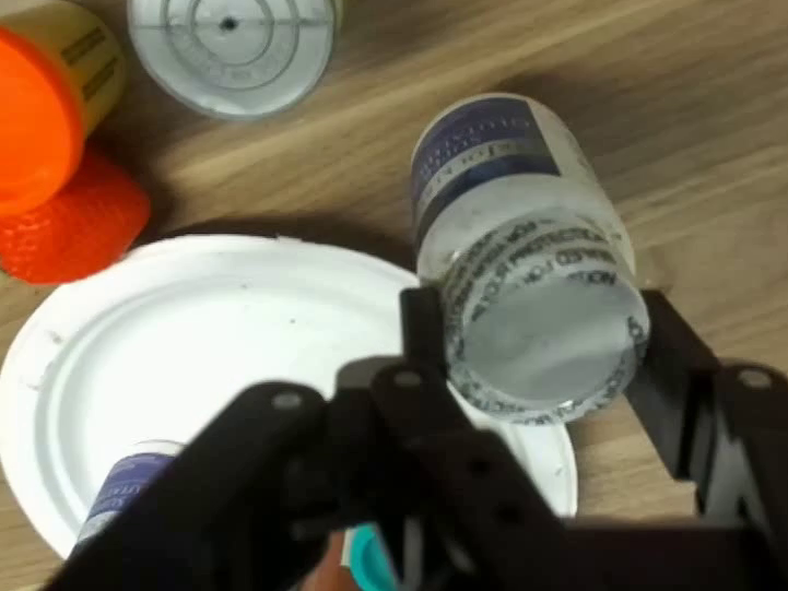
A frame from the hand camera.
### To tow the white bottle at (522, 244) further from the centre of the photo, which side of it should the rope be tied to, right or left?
right

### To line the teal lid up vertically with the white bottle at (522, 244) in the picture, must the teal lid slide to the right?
yes

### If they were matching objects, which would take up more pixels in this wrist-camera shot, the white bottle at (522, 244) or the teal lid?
the white bottle

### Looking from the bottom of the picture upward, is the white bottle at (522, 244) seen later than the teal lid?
yes

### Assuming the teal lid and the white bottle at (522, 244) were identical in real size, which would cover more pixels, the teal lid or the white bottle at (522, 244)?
the white bottle

